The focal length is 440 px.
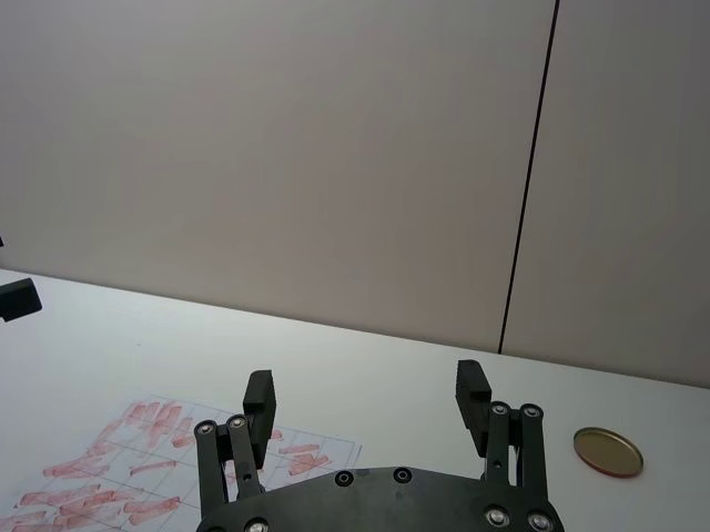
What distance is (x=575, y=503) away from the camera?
0.400 metres

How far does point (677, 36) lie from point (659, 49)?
0.017 m

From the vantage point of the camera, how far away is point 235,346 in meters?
0.625

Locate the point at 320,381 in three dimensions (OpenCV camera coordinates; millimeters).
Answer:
(-44, 148, 558)

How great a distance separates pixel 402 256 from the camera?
603mm

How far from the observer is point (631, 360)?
0.565m

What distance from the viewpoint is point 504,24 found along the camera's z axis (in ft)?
1.543

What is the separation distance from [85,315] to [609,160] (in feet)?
2.530

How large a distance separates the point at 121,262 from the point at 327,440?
0.516 m

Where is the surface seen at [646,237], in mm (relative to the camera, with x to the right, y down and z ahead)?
(341, -34, 506)

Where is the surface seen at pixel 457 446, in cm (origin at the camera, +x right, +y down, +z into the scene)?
(11.0, 19.2, 46.3)

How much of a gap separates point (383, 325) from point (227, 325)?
240 mm

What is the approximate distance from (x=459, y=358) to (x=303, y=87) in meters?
0.416

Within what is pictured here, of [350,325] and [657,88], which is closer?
[657,88]

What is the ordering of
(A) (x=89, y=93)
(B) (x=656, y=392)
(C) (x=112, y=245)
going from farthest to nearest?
(C) (x=112, y=245)
(A) (x=89, y=93)
(B) (x=656, y=392)

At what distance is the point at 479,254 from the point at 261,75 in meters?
0.368

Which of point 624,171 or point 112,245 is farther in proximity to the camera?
point 112,245

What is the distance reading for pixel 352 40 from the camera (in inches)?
20.45

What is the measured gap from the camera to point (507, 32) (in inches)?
18.57

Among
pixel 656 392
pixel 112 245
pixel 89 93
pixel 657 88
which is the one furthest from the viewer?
pixel 112 245

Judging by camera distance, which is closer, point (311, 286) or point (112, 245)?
point (311, 286)

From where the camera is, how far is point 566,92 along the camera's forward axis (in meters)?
0.476

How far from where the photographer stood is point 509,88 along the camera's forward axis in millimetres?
490
